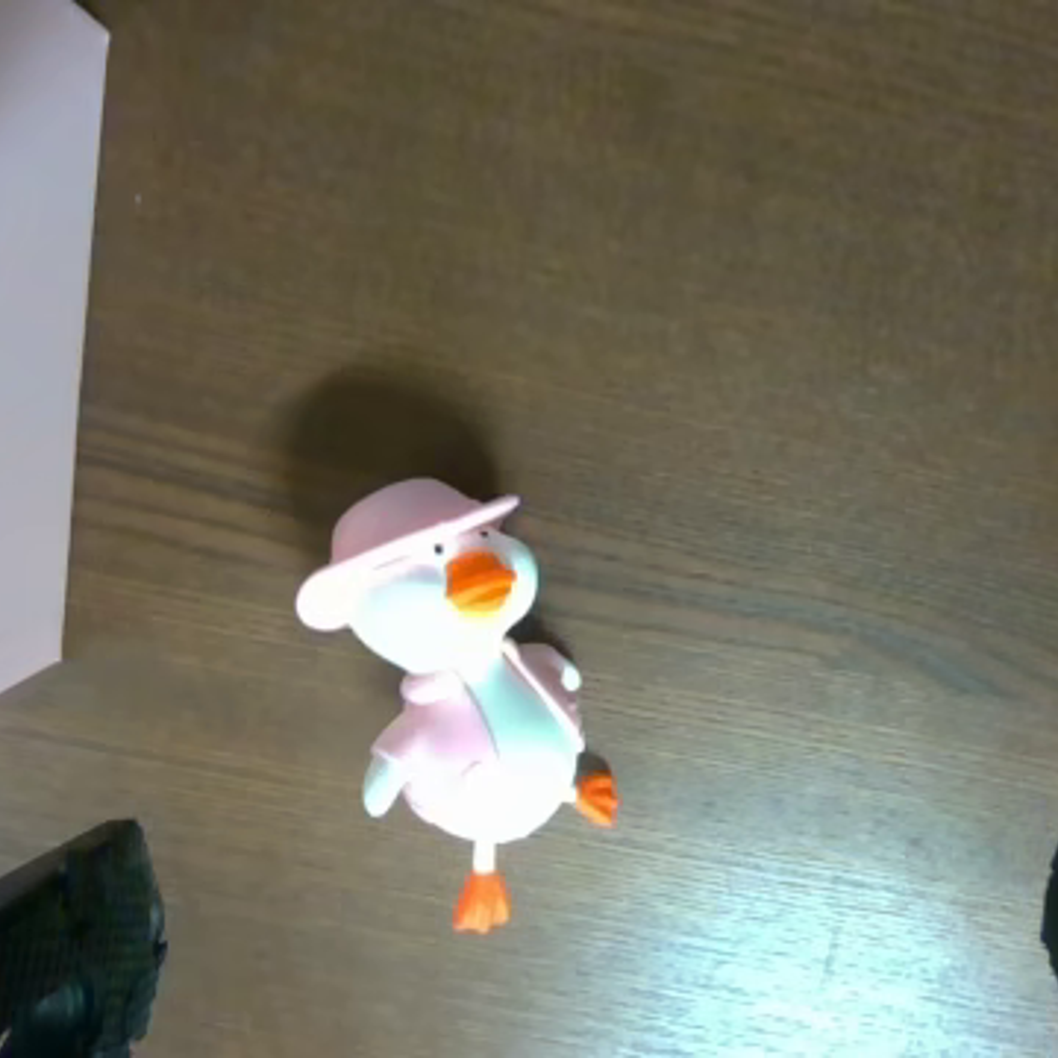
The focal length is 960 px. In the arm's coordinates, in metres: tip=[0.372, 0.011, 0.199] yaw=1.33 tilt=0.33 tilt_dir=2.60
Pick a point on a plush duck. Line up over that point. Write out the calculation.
Plush duck: pixel (424, 583)
Where the gripper would land: (552, 564)
Error right in the picture: about -0.035 m
Error up in the picture: about 0.003 m
Picture right, in the arm's axes = (cos(yaw), sin(yaw)) = (cos(1.33), sin(1.33)) = (0.238, 0.971)
Picture up, in the arm's axes = (-sin(yaw), cos(yaw)) = (-0.971, 0.238)
Move = error right * picture right + error up * picture up = -0.035 * (0.238, 0.971) + 0.003 * (-0.971, 0.238) = (-0.011, -0.033) m
Target = tip + move = (0.372, 0.011) + (-0.011, -0.033) = (0.361, -0.022) m
Distance to move = sqrt((-0.011)^2 + (-0.033)^2) = 0.035 m
Lined up already (within 0.02 m)? 0.035 >= 0.02, so no
